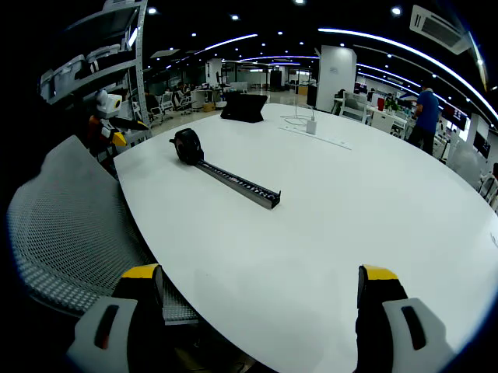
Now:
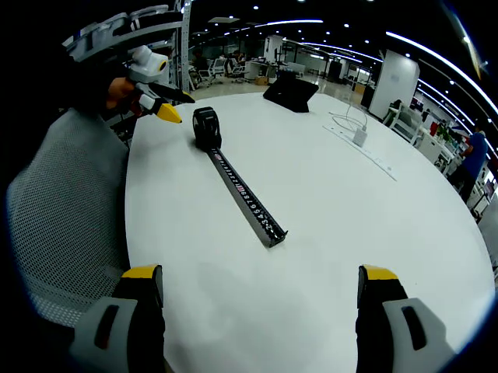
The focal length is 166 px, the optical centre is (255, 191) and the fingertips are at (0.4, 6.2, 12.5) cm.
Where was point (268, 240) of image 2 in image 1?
[268, 203]
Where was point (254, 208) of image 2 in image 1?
[249, 187]
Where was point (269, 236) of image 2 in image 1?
[270, 200]
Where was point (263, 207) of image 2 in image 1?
[256, 185]
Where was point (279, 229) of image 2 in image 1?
[274, 193]
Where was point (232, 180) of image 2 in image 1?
[224, 176]
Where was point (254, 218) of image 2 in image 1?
[253, 193]
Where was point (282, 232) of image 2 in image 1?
[276, 195]
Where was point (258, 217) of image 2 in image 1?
[255, 192]
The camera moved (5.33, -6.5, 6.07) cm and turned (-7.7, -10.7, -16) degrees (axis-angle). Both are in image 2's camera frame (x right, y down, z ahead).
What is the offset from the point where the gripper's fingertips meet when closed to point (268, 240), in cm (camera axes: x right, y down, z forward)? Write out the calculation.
In image 1: (268, 203)
Lens distortion: small
Without the rotation = (268, 203) rotated by (7.7, 10.7, 16) degrees = (299, 189)
Parallax in y = 189 − 240 = -51 px
Pixels from centre = 189 − 191 = -2 px
Depth = (focal length × move down − pixels from centre × move ahead) ÷ parallax = (166 × (-6.5) − (-2) × 6.07) ÷ (-51) = (-1079 − (-12.14)) ÷ (-51) = -1066.86 ÷ (-51) = 20.9 cm
Right of the camera ≈ 1.8 cm
Down from the camera ≈ 6.5 cm
From the fingertips = (right, down, depth) − fingertips = (1.8, 6.5, 20.9) − (0.4, 6.2, 12.5) = (1.4, 0.3, 8.4) cm
Between the fingers? no
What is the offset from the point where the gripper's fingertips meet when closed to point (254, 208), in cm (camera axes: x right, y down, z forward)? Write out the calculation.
In image 1: (249, 187)
Lens distortion: small
Without the rotation = (249, 187) rotated by (7.7, 10.7, 16) degrees = (284, 167)
Parallax in y = 167 − 208 = -41 px
Pixels from centre = 167 − 191 = -24 px
Depth = (focal length × move down − pixels from centre × move ahead) ÷ parallax = (166 × (-6.5) − (-24) × 6.07) ÷ (-41) = (-1079 − (-145.68)) ÷ (-41) = -933.32 ÷ (-41) = 22.8 cm
Right of the camera = (x − centre x) × depth ÷ focal length = (254 − 255) × 22.8 ÷ 166 = -0.1 cm
Down from the camera = (y − centre y) × depth ÷ focal length = (208 − 191) × 22.8 ÷ 166 = 2.3 cm
From the fingertips = (right, down, depth) − fingertips = (-0.1, 2.3, 22.8) − (0.4, 6.2, 12.5) = (-0.5, -3.9, 10.3) cm
Between the fingers? no
